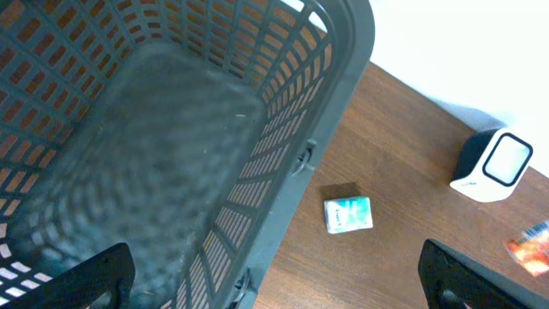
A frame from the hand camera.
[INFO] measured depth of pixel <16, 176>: 363mm
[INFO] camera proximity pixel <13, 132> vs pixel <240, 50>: pixel <13, 132>
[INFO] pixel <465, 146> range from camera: 572mm
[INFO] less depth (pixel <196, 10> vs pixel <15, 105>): pixel <15, 105>
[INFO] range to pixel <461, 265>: 73mm
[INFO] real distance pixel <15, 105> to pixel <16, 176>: 111mm
